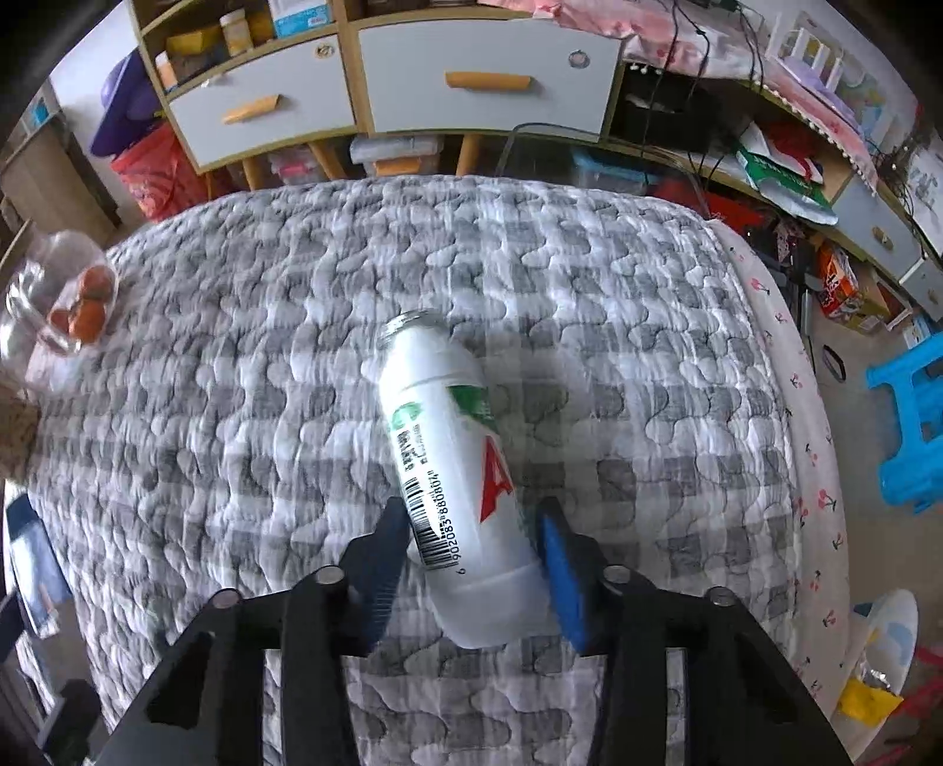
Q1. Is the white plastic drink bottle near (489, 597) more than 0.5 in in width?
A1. Yes.

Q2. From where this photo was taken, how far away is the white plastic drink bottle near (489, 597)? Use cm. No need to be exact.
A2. Approx. 9 cm.

